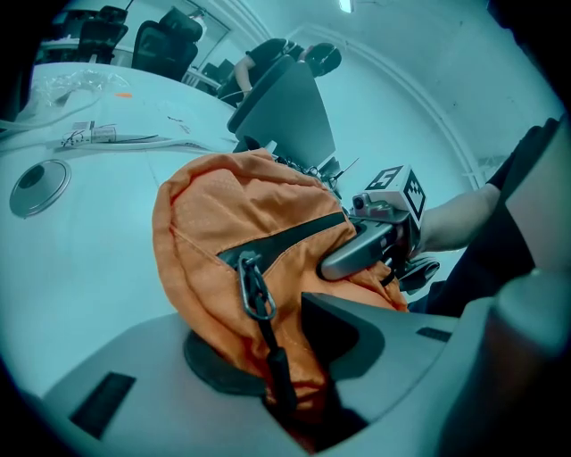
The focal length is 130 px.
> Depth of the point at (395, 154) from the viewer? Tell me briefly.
I'd say 1579 millimeters.
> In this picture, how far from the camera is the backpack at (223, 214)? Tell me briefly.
It's about 95 millimeters away.
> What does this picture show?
It shows a wide-angle view of an orange bag on a white table in an office-like room, with grippers close to it.
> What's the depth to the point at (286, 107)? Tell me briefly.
Approximately 277 millimeters.
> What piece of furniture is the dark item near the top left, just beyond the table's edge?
Chair
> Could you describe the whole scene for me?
An orange bag with a dark zipper sits at the edge of a white table, with grey gripper jaws in front of it. On the right, someone's arm reaches in with a handheld device that has a cube with black-and-white square markers on it. Behind the table are dark office chairs and a person in dark clothing, all in a bluish-green tint.
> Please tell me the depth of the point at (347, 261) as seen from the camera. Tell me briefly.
Estimated at 123 millimeters.
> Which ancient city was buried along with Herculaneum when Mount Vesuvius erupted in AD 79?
Pompeii was buried in that eruption.
